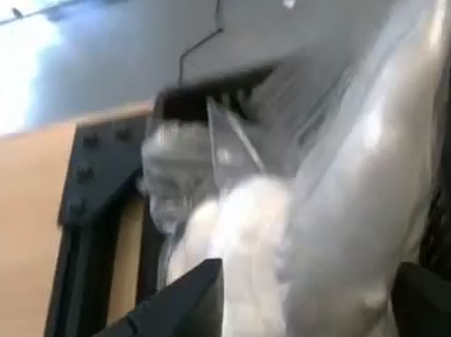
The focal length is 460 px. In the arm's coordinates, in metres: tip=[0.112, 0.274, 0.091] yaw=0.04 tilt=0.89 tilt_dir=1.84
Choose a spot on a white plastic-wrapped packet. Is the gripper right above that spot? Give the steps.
White plastic-wrapped packet: at (332, 255)
Where the gripper would land: (306, 289)
Gap right in the picture: about 0.008 m
Gap up in the picture: about 0.005 m
Picture right, in the arm's axes = (cos(yaw), sin(yaw)) = (cos(0.04), sin(0.04)) = (0.999, 0.040)
Picture up, in the arm's axes = (-sin(yaw), cos(yaw)) = (-0.040, 0.999)
Move = gap right * picture right + gap up * picture up = 0.008 * (0.999, 0.040) + 0.005 * (-0.040, 0.999) = (0.008, 0.005) m
Target = tip + move = (0.112, 0.274) + (0.008, 0.005) = (0.120, 0.279) m
Distance to move = sqrt(0.008^2 + 0.005^2) = 0.009 m
Lined up (within 0.02 m)? 0.009 < 0.02, so yes
